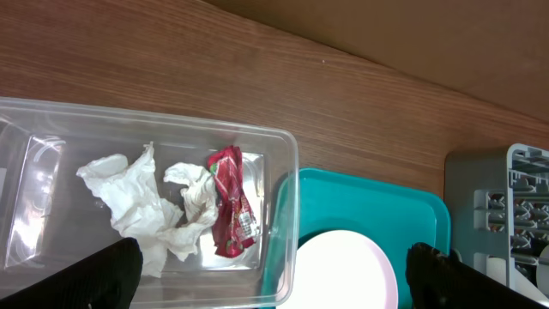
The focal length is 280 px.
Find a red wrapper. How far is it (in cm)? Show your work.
Location: (235, 227)
Endpoints: (226, 148), (237, 255)
Apparent size = √((237 − 226)² + (255 − 148)²) = 108 px
Actual size ≈ 13.2 cm
Distance from the camera = focal length × actual size ÷ apparent size = 280 × 13.2 ÷ 108 = 34.2 cm
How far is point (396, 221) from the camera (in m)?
0.454
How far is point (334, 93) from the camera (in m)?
0.462
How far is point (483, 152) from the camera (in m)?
0.447
